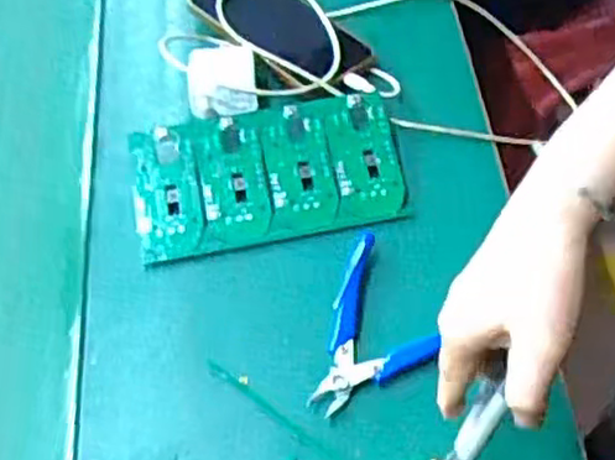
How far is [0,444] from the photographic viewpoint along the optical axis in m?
0.524

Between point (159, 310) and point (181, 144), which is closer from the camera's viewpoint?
point (159, 310)

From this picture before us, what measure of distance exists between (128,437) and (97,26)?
363 mm

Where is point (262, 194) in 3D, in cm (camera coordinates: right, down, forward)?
(-3.1, -2.5, 59.6)

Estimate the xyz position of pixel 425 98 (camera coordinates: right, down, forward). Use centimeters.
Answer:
(10.3, -11.6, 74.4)

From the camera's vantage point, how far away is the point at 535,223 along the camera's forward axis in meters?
0.382

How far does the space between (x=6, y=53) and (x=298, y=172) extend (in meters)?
0.280

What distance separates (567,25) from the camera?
109.1 centimetres

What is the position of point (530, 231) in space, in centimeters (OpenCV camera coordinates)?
(10.2, 0.1, 38.4)

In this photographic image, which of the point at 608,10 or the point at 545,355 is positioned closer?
the point at 545,355

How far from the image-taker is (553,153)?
386 millimetres

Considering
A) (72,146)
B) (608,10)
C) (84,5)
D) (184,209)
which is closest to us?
(184,209)

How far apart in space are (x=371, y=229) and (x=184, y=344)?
0.150m

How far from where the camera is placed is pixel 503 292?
389 mm

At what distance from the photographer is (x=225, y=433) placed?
50.7cm

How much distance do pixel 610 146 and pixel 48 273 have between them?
0.388 m

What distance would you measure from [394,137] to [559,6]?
54.6 centimetres

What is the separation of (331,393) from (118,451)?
0.431 feet

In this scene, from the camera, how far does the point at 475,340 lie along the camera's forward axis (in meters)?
0.400

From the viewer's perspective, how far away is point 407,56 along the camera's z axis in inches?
28.94

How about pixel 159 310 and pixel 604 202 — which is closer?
pixel 604 202

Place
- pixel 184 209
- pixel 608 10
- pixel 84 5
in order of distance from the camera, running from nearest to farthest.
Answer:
pixel 184 209 → pixel 84 5 → pixel 608 10

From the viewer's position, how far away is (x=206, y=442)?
50.4 centimetres
